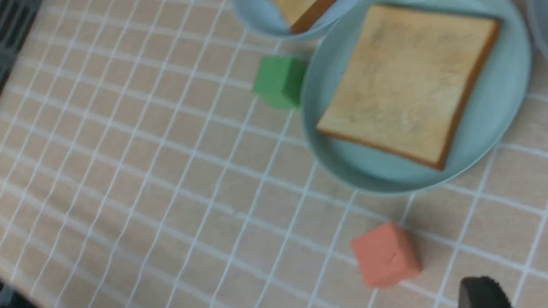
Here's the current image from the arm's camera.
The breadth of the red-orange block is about 4.7 centimeters.
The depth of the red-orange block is 33.6 centimeters.
